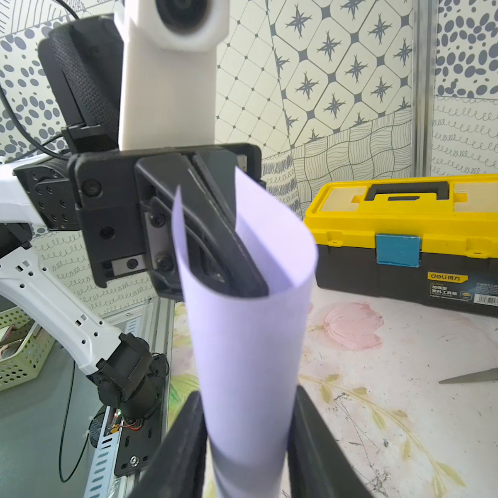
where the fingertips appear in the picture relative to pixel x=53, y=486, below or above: above
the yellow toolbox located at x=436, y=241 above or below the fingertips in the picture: above
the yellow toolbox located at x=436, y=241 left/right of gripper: right
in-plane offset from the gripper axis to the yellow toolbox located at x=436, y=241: 0.294 m right, 0.101 m down
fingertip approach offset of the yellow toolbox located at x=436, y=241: 0.325 m
